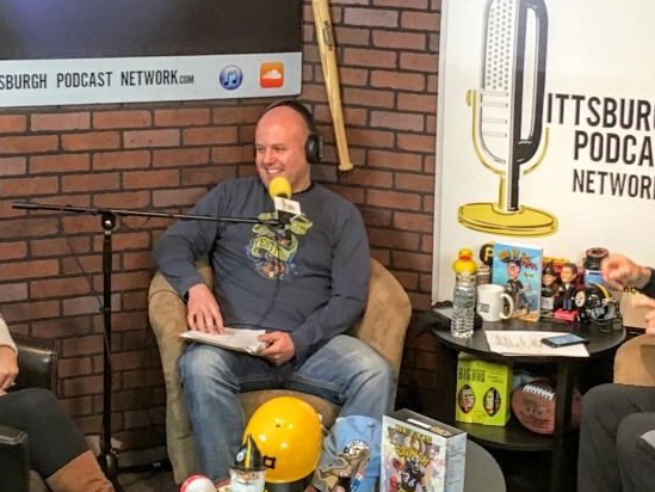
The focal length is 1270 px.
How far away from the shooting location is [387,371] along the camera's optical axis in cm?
425

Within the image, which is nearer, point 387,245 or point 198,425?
point 198,425

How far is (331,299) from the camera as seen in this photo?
14.6 feet

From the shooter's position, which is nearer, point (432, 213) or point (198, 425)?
point (198, 425)

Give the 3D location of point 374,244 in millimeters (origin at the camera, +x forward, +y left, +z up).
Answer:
(5018, -185, 7)

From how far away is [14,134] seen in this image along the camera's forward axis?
4.48 m

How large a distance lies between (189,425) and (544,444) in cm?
120

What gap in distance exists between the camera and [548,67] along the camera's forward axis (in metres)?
4.61

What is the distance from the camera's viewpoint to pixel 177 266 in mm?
4457

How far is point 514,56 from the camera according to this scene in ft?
15.2

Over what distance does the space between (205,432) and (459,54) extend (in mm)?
1699

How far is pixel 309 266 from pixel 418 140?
0.71 m

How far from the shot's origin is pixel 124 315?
4.80m

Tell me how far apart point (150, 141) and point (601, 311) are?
1.75 m

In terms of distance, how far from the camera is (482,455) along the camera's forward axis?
11.9 ft

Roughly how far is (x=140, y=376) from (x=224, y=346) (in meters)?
0.80

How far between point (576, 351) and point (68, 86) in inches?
78.7

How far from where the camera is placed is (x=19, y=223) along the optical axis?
456 cm

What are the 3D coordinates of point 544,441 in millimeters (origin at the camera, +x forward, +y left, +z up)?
(4355, -746, -669)

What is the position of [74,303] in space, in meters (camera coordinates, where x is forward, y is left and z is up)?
(4.73, 0.93, -0.21)
